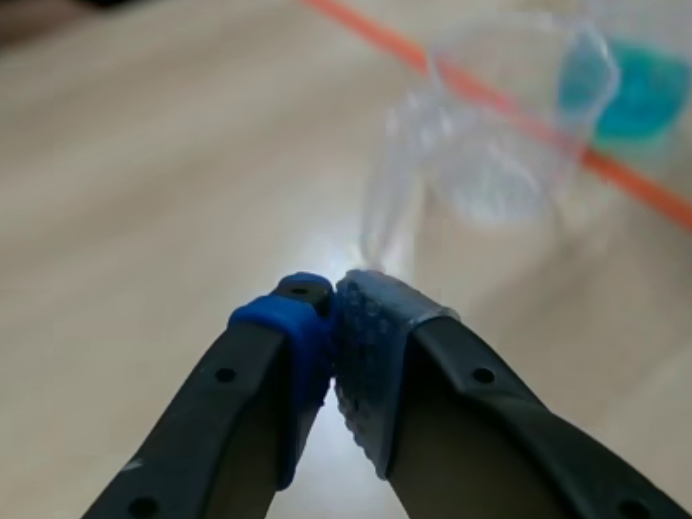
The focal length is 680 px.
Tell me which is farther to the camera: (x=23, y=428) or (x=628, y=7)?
(x=628, y=7)

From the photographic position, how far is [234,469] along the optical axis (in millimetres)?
69

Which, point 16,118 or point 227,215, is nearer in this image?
point 227,215

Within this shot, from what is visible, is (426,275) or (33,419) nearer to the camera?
(33,419)

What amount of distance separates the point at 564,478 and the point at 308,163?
382mm

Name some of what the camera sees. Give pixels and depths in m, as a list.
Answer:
- empty cup [483, 146]: 0.341 m

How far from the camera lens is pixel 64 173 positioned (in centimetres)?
41.7

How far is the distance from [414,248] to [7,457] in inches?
9.12

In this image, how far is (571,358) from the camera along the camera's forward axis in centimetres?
33.9

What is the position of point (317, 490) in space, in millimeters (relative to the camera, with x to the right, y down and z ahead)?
(-12, 98, 285)

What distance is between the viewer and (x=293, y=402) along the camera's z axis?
9.3 centimetres

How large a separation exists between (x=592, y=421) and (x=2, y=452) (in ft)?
0.870

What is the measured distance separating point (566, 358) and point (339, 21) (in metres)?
0.344

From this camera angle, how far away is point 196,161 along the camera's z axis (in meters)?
0.430

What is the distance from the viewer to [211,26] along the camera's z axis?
1.790 feet

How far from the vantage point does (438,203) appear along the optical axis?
41.0cm

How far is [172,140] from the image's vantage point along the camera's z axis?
0.443 m

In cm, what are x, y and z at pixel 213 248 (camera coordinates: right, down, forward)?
(-7.5, -0.6, 37.9)
